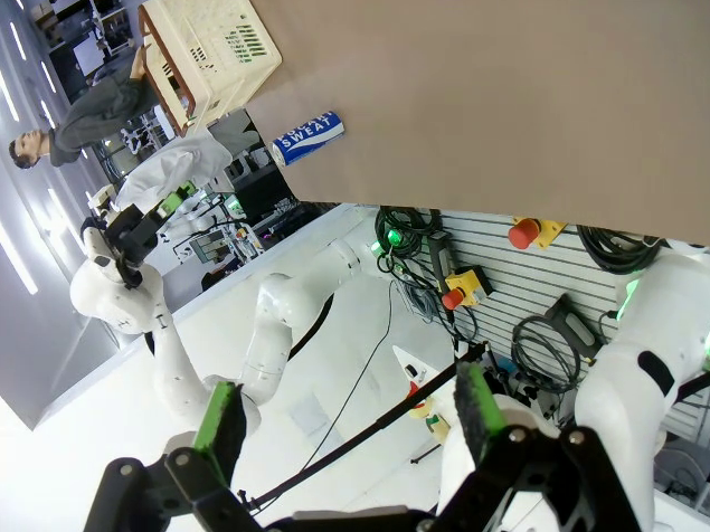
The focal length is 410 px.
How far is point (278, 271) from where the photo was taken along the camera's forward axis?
6.619 ft

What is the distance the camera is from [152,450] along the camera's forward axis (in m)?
1.794

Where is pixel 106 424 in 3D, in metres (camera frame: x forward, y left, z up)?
(1.684, 1.282, -0.813)

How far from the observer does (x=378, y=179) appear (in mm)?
722

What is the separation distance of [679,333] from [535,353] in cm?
51.9

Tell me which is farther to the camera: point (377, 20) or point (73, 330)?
point (73, 330)

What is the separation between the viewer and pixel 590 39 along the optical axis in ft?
0.851

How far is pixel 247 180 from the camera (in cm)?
279.3

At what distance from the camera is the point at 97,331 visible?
3.059m

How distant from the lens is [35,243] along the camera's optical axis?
9.123 ft

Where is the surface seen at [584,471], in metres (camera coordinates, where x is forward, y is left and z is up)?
(0.079, -0.057, -0.051)

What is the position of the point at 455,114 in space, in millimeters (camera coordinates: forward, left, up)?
(461, -124, 187)

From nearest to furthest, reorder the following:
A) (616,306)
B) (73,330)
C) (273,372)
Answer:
(616,306)
(273,372)
(73,330)

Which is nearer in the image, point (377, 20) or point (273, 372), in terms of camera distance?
point (377, 20)

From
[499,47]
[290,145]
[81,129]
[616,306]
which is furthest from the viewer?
[81,129]

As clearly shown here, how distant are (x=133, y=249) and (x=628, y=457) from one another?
771mm

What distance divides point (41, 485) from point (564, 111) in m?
2.728

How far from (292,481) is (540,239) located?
59.1cm

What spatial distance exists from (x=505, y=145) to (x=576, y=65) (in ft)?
0.473

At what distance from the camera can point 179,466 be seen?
9.0cm

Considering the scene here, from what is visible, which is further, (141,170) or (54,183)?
(54,183)

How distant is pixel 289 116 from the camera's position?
0.880m

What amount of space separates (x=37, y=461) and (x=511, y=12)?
2615mm
